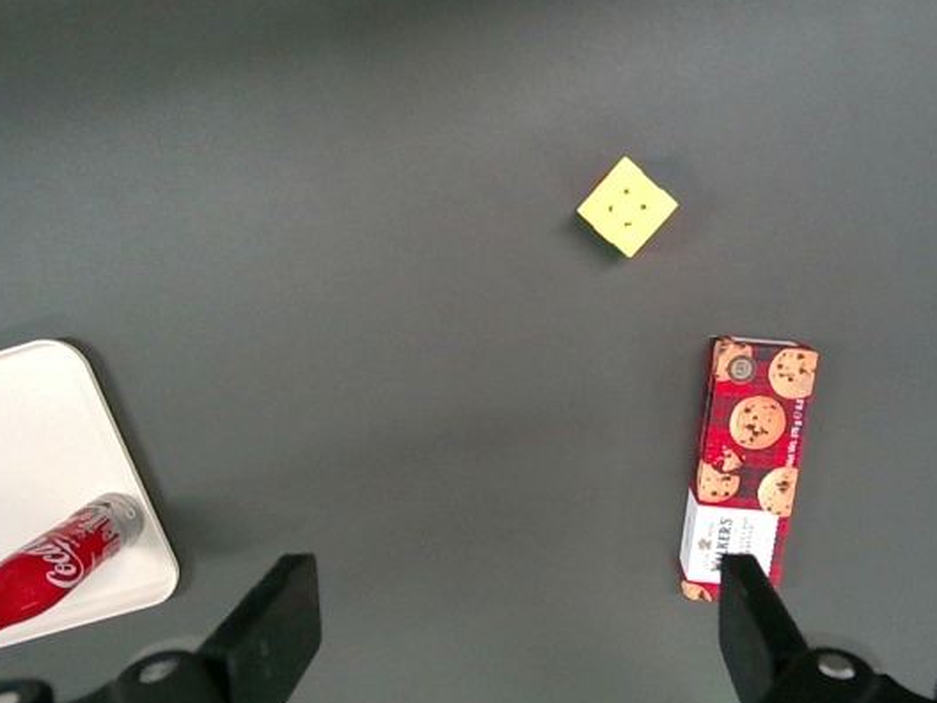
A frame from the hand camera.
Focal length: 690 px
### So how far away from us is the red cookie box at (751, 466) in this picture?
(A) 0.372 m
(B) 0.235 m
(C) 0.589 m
C

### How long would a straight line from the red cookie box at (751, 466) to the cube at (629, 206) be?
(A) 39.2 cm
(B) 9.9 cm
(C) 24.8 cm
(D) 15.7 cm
C

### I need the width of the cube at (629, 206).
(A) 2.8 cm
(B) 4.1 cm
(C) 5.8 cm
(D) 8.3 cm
C

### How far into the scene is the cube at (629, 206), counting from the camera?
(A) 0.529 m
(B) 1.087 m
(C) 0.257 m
A

